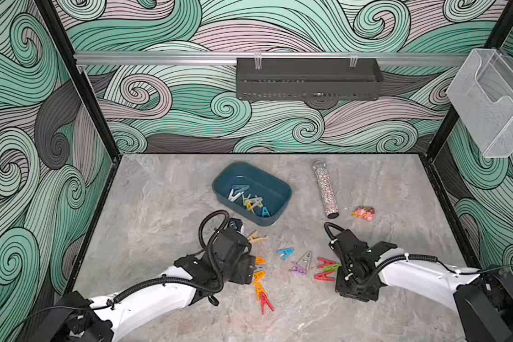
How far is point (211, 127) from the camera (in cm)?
119.2
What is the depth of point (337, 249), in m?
0.76
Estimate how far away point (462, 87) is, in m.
1.00
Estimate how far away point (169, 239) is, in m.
1.02
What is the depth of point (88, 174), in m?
1.10
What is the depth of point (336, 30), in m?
0.92
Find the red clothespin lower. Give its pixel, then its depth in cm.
(264, 300), 87.8 cm
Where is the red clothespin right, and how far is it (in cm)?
(323, 262), 95.2 cm
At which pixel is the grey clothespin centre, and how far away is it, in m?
(305, 262), 0.950 m
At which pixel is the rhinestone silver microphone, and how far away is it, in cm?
(331, 207), 104.4 cm
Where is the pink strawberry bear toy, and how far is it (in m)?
(362, 211), 1.036 m
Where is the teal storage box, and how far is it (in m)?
(254, 194), 1.111 m
